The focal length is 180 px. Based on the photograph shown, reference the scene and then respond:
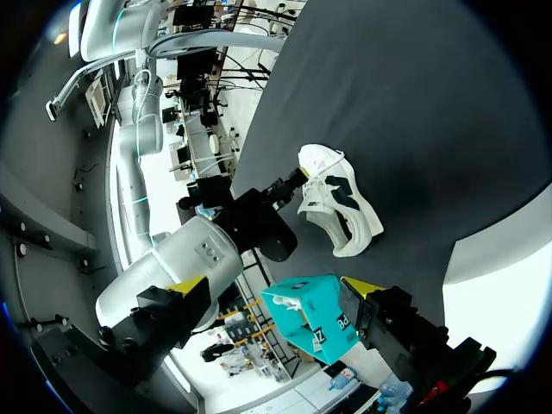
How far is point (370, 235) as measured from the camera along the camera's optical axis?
1.140 feet

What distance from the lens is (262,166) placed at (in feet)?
2.460

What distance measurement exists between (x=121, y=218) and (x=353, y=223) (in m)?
4.039

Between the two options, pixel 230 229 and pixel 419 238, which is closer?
pixel 230 229

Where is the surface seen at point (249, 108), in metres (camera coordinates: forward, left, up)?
(2.211, 0.341, 1.423)

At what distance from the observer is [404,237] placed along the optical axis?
1.005 feet

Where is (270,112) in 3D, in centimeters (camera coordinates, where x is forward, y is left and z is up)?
(57.8, 1.4, 35.0)

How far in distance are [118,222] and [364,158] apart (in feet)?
12.245

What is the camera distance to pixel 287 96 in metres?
0.478

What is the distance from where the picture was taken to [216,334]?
8.775 ft

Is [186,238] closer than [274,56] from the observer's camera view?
Yes

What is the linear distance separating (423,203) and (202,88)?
4.039m

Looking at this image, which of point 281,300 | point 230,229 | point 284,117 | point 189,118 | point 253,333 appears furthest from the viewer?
point 189,118

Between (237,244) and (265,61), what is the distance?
218.1cm

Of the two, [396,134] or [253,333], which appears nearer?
[396,134]

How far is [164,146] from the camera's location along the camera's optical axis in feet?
11.532

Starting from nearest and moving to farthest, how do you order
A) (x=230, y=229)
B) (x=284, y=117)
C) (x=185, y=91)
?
(x=230, y=229) < (x=284, y=117) < (x=185, y=91)

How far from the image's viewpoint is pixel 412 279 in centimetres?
29.9

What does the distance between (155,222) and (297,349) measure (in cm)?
362.7

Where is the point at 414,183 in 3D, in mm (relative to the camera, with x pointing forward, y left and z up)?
(262, -260, 52)

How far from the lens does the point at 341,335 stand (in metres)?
0.464

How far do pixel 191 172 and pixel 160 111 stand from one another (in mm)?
2235

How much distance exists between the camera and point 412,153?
0.247 metres
